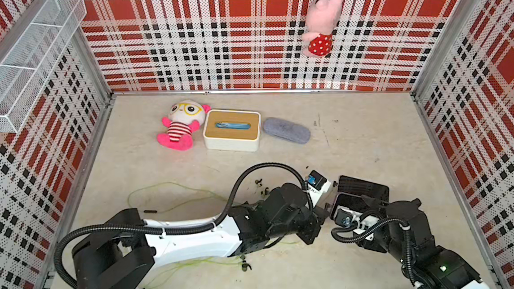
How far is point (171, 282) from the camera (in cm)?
82.4
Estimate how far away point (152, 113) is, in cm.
118.5
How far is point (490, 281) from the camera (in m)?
0.82
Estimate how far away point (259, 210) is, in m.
0.64
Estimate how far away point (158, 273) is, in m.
0.83
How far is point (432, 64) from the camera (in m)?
1.14
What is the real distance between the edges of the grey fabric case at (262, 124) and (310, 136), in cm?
16.3
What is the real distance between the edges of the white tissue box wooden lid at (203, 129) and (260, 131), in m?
0.18
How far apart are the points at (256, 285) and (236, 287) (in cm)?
5.0
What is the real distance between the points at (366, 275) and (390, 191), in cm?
25.6
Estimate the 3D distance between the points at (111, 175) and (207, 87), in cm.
47.9
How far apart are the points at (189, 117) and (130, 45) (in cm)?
32.2
